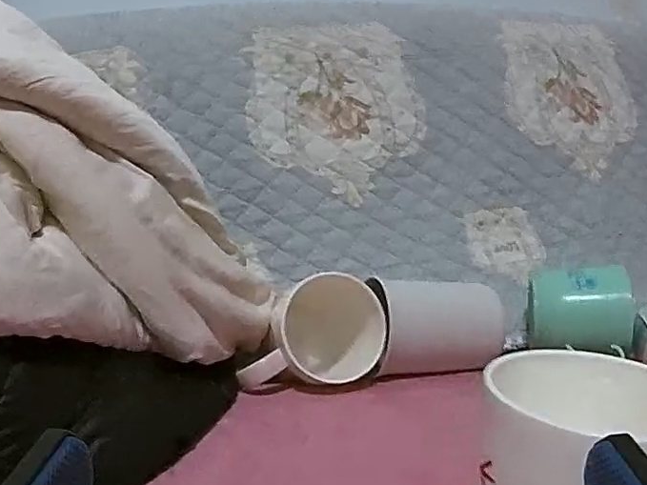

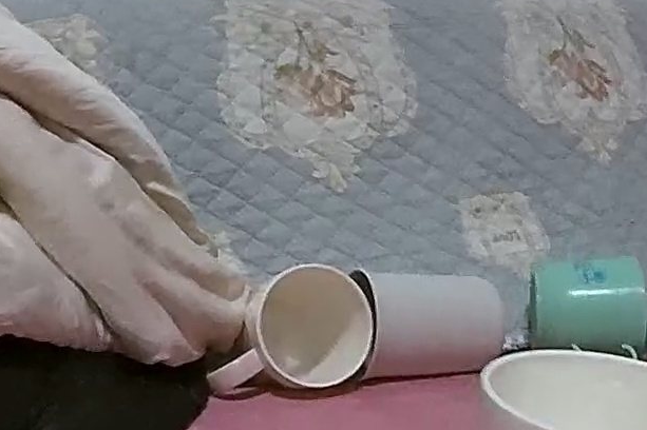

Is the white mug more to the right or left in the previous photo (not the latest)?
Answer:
Right
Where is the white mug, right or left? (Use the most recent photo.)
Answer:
Right
